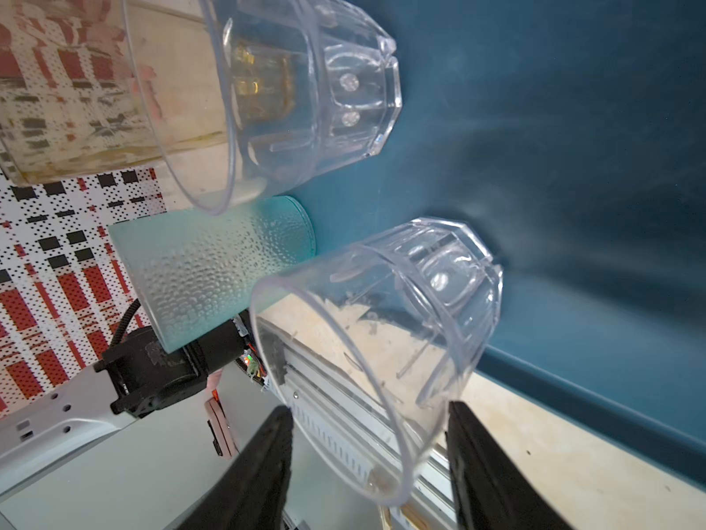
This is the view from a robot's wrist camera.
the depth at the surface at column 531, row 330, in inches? 5.4 inches
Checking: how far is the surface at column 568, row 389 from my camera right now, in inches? 5.2 inches
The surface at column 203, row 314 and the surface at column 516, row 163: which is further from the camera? the surface at column 203, row 314
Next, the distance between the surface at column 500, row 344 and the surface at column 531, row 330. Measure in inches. 0.8 inches
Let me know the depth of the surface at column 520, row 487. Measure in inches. 2.4 inches
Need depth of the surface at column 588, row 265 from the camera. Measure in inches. 4.4 inches
